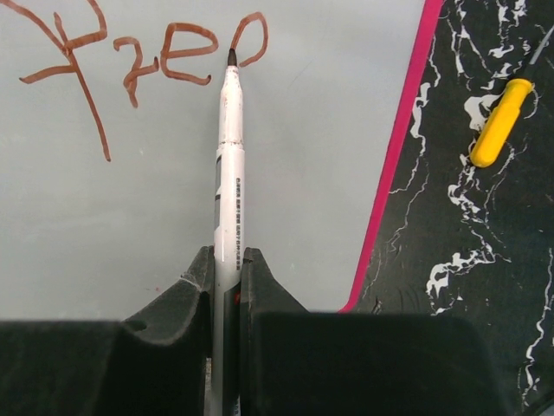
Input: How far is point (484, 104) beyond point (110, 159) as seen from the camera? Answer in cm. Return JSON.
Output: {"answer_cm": 18.4}
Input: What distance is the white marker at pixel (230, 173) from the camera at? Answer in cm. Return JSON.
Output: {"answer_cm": 12.3}
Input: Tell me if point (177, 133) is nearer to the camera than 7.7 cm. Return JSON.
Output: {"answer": false}
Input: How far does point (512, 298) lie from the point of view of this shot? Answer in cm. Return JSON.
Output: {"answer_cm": 31.3}
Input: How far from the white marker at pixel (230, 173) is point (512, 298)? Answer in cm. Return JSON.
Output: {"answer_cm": 29.1}
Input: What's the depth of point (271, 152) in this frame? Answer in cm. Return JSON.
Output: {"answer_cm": 16.2}
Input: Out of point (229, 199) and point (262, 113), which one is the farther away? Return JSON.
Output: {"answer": "point (262, 113)"}
